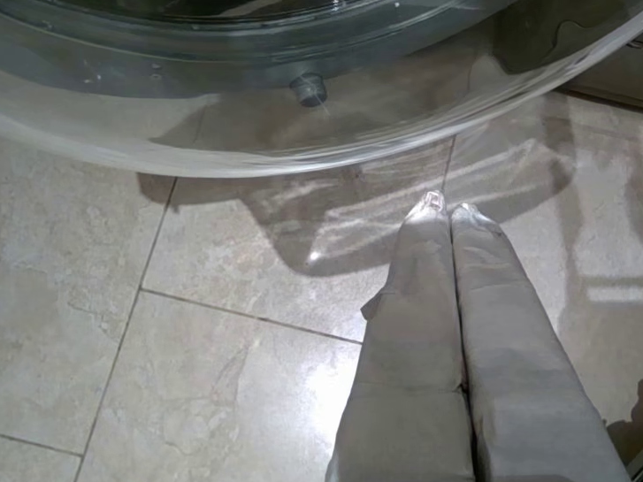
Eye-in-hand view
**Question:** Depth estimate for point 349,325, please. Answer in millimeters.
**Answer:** 707 mm

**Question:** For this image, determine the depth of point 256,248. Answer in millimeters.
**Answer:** 745 mm

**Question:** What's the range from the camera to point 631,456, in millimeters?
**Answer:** 625 mm

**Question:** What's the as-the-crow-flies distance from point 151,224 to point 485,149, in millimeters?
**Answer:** 445 mm

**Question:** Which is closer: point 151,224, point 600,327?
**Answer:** point 600,327

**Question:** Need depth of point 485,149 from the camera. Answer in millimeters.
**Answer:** 741 mm

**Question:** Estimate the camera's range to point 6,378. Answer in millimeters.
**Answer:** 748 mm

